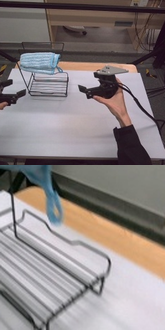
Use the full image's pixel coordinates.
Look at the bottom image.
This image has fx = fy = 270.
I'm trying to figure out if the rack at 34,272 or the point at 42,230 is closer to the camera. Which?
The rack at 34,272.
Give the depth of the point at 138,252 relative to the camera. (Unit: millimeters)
522 millimeters.
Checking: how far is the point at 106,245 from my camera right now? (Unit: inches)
20.9 inches.
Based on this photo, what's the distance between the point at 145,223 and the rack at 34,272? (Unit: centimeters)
131.7 centimeters.
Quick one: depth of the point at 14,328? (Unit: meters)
0.350 meters.
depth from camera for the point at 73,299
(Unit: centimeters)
36.5 centimeters.
